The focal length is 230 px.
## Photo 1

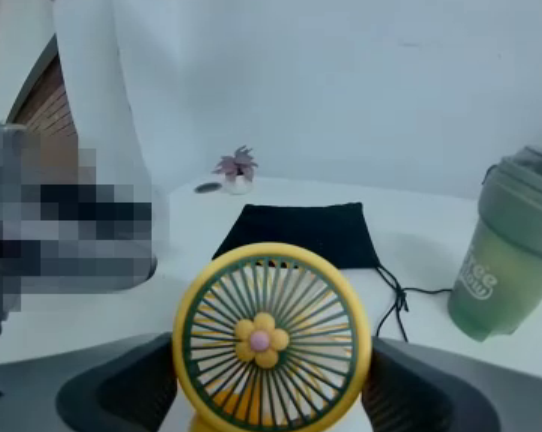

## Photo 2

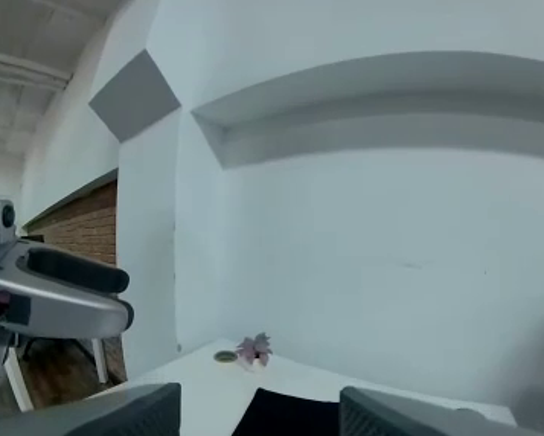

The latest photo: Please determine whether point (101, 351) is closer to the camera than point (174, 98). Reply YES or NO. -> NO.
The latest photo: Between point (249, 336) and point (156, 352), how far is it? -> 34.3 cm.
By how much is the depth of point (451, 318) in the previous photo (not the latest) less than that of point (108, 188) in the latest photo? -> 116.8 cm.
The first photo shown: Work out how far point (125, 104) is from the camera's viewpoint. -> 47.9 cm.
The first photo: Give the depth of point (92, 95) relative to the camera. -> 52.3 cm.
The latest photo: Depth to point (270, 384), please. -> 41.7 cm.
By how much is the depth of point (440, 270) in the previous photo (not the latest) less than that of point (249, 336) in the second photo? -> 47.1 cm.
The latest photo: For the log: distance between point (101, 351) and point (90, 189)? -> 119.1 cm.
